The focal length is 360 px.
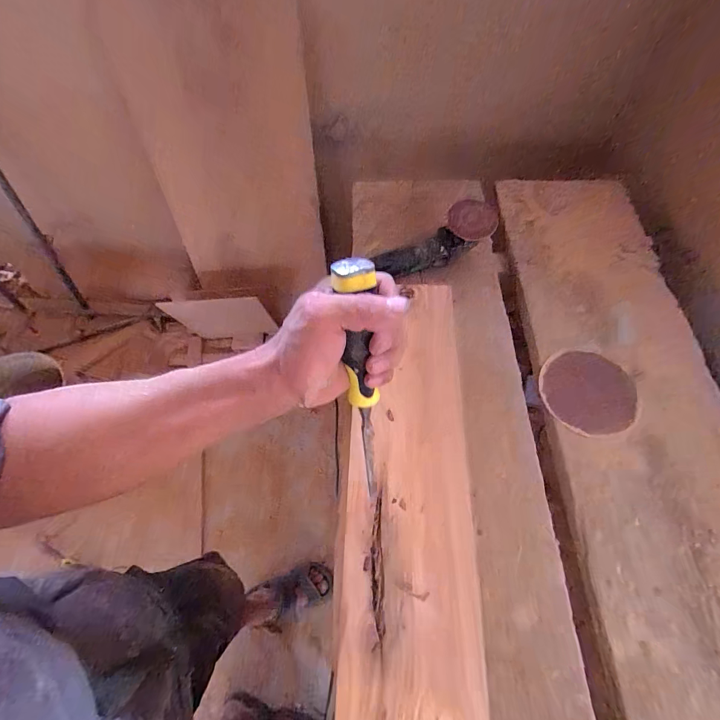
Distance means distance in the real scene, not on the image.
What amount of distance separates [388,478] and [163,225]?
131.4cm

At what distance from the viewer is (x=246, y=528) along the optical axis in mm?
1211

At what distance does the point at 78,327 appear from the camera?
1.647 m

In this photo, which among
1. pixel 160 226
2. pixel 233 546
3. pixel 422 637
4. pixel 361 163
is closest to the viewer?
pixel 422 637

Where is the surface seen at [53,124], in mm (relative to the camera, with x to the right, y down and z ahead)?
(-948, -728, 1110)

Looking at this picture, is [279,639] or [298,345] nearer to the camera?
[298,345]

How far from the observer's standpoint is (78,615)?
0.349 m

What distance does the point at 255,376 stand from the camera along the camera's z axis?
0.871 ft

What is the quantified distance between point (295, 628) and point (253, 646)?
0.122 metres

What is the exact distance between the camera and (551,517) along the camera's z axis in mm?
547

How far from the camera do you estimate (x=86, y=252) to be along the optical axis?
4.730 ft

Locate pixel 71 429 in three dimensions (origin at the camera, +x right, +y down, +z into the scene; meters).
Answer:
(-0.209, 0.051, 0.260)

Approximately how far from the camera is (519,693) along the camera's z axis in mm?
462

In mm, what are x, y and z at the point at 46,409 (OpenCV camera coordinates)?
(-231, 37, 265)

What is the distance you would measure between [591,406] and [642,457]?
104 millimetres

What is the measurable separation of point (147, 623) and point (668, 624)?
2.175 ft

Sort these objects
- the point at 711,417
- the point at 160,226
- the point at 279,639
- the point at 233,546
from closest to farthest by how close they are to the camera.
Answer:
the point at 711,417 → the point at 279,639 → the point at 233,546 → the point at 160,226

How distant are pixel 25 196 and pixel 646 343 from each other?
1.934 meters

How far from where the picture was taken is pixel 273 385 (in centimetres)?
27.0

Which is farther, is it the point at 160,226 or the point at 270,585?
the point at 160,226

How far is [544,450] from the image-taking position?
607mm

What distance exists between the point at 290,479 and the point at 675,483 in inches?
41.51

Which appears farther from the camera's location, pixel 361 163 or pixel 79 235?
pixel 79 235
